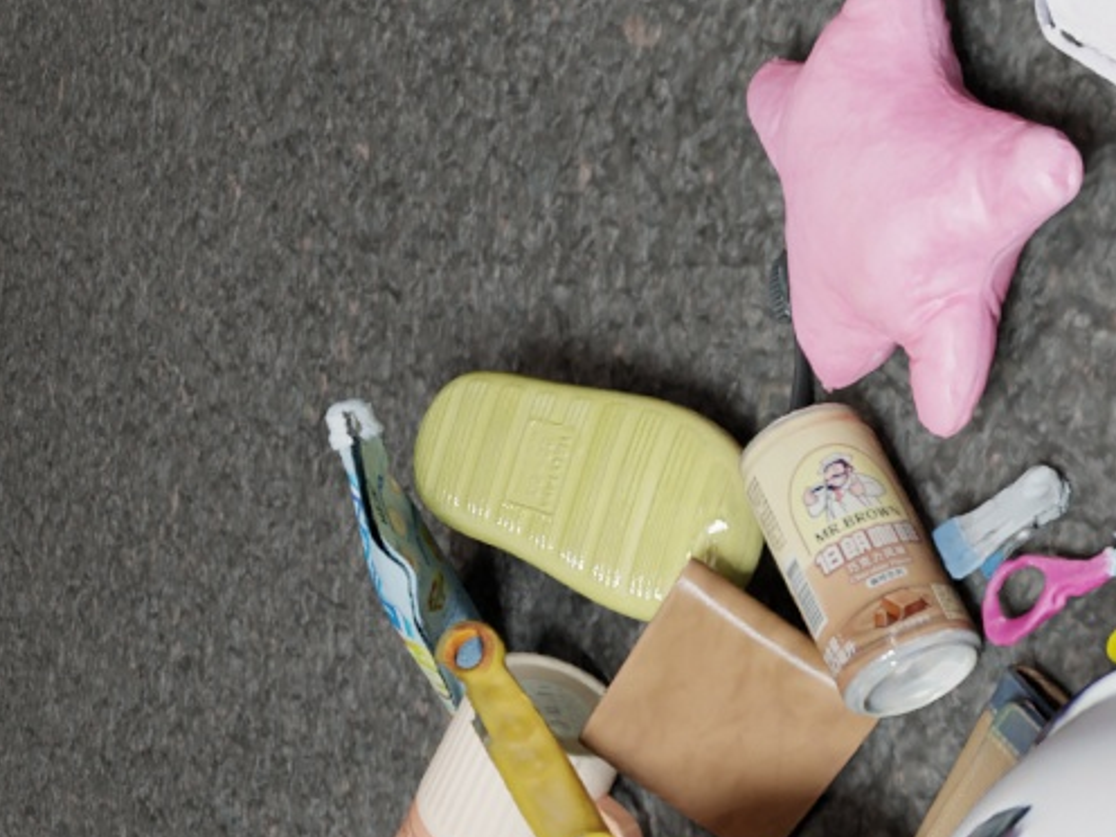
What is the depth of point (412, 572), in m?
0.948
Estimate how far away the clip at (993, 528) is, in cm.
77.8
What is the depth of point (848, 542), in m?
0.781
